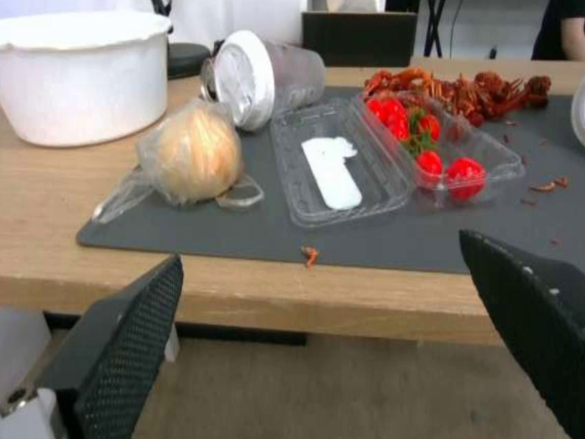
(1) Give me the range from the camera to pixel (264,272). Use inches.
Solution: 9.7
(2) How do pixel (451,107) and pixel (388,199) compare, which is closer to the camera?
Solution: pixel (388,199)
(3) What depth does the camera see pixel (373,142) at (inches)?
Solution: 14.2
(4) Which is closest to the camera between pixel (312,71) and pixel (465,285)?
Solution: pixel (465,285)
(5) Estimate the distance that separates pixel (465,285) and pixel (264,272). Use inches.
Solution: 5.8
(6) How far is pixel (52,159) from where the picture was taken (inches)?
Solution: 14.8
